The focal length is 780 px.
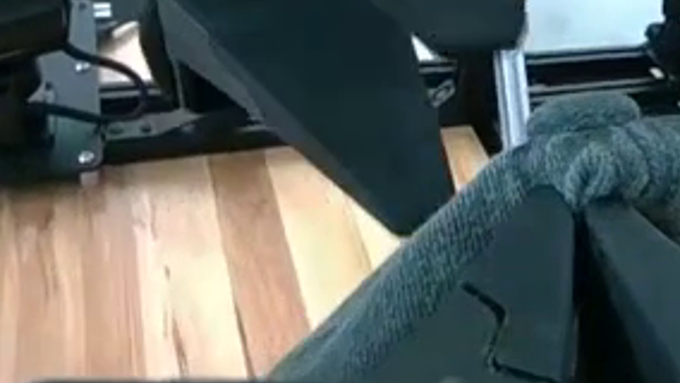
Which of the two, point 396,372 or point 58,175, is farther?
point 58,175

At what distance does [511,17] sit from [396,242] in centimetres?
49.8

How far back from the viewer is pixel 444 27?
0.097 m

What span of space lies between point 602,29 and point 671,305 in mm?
2506

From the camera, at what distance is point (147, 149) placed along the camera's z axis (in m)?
0.630

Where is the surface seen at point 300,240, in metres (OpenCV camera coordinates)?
(-0.026, 0.034, 0.589)

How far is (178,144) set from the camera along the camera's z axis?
63.4 centimetres

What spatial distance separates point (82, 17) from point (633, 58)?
1.700 feet

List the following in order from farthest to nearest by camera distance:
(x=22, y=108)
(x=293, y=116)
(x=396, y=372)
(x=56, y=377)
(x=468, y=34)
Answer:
(x=22, y=108) > (x=56, y=377) > (x=293, y=116) > (x=468, y=34) > (x=396, y=372)

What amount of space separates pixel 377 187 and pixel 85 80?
547 millimetres

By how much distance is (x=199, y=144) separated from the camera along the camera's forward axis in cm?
63.9

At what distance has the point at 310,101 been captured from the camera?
0.489ft

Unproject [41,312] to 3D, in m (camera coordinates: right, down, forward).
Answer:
(-0.179, 0.072, 0.534)

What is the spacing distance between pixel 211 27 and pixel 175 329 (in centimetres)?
39.7

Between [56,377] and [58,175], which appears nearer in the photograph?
[56,377]

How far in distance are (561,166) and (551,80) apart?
65.4cm

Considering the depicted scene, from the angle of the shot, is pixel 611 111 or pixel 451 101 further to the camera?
pixel 451 101

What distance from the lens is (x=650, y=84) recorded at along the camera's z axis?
0.743 metres

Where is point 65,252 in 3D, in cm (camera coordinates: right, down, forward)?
(-17.7, 3.8, 56.8)

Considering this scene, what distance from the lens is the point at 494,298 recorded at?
0.072 metres

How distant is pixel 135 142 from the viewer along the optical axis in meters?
0.624

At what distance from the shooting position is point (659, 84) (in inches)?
29.17

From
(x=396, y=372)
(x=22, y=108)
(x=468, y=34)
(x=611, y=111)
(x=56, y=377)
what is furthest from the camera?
(x=22, y=108)
